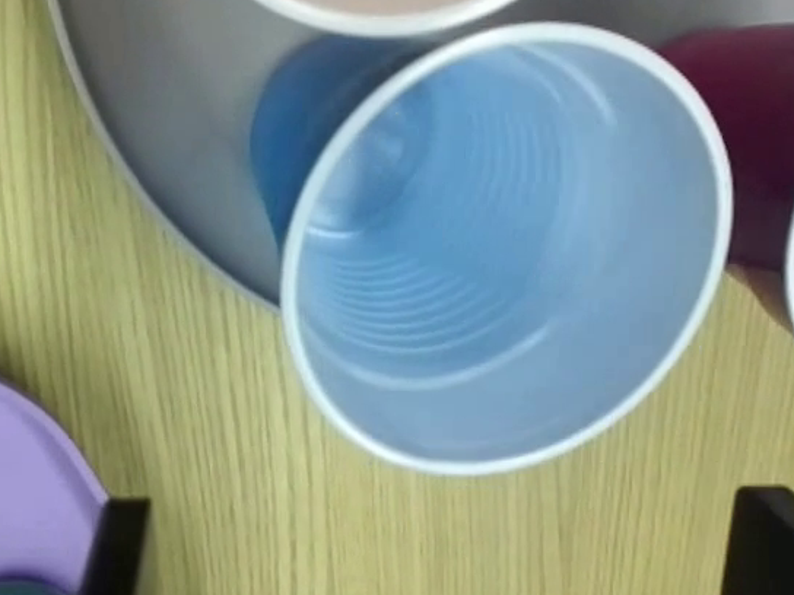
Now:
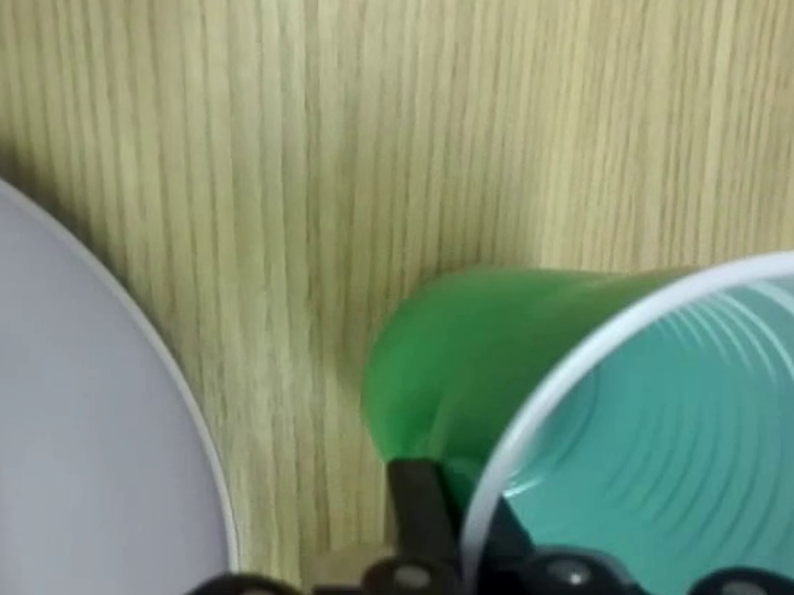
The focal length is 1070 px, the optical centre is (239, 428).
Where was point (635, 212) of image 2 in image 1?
out of view
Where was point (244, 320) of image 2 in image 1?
out of view
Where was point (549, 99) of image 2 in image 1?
out of view
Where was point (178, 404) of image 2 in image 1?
out of view
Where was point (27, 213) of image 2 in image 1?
out of view
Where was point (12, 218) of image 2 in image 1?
out of view
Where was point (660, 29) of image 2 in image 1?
out of view
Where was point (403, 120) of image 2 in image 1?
out of view
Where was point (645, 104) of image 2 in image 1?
out of view
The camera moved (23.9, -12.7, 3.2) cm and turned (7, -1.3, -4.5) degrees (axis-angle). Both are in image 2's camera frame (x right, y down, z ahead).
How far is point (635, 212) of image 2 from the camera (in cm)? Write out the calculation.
In image 1: out of view, so can't triangulate
Depth by eye ≈ 27.4 cm
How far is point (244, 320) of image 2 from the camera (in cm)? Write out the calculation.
In image 1: out of view, so can't triangulate
Depth by eye ≈ 27.2 cm
